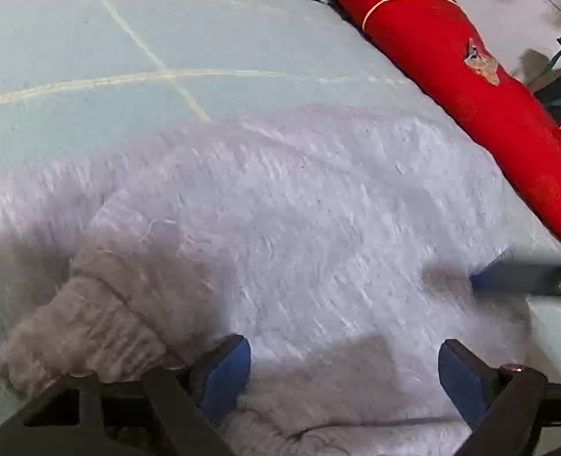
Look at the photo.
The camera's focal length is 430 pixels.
How far is point 34,147 from me, looking through this camera (meters)?
Answer:
0.170
how far away is the long red bolster located at 465,77 from the camera in this shot
In meters, please.
Answer:
0.639
In the actual world, the light green checked cover located at 63,48 is how far from the long red bolster located at 465,77 (meters)?
Answer:
0.625
What's the range from the camera to the light green checked cover located at 63,48 (meters)?
Answer:
0.225
Say the depth of point 269,408. In meters, please.
Answer:
0.142
Measure point 269,408 to point 382,385, straight line. In meters, please.
Answer:
0.056
